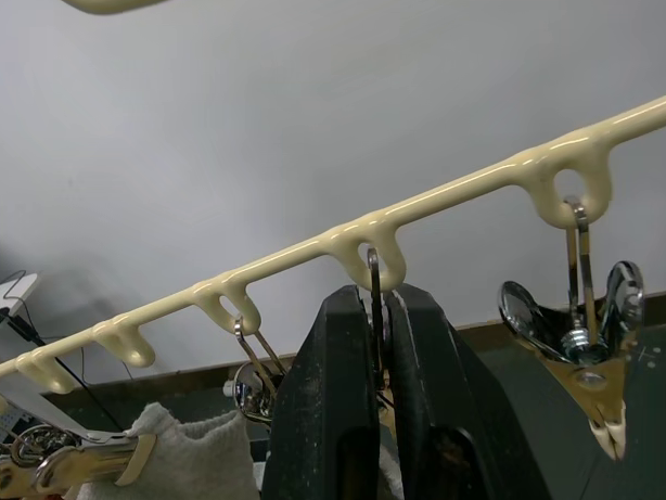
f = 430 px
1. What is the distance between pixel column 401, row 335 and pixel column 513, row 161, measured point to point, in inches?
Roughly 2.0 in.
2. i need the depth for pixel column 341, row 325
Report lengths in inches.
It's about 3.1 in away.
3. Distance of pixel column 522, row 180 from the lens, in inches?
3.8 in, roughly.
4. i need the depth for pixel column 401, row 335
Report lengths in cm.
That's 7.9 cm.
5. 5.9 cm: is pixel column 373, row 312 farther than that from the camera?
Yes.
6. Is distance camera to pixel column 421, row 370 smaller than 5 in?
Yes.
